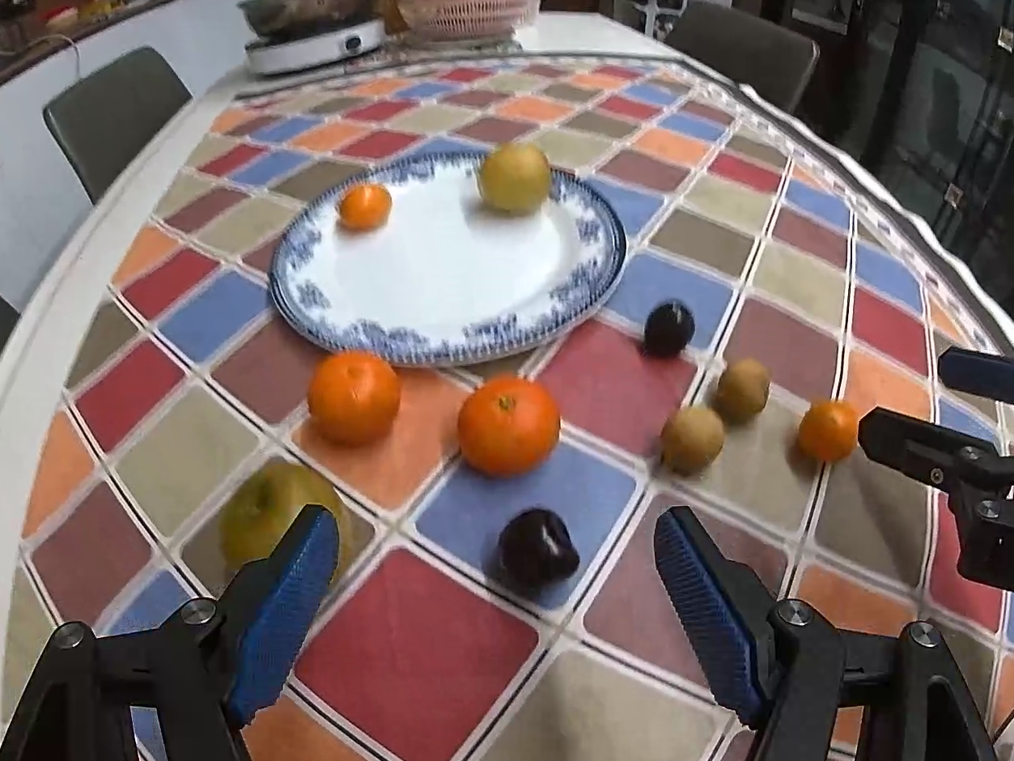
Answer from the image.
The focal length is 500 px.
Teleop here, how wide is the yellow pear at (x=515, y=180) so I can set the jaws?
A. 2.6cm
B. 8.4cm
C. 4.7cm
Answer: C.
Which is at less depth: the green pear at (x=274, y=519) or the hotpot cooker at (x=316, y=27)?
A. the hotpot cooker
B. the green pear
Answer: B.
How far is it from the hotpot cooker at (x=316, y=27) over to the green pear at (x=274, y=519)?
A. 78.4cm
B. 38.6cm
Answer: A.
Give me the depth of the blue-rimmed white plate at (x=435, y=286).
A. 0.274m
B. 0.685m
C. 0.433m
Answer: A.
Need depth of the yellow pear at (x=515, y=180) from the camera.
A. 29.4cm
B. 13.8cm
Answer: A.
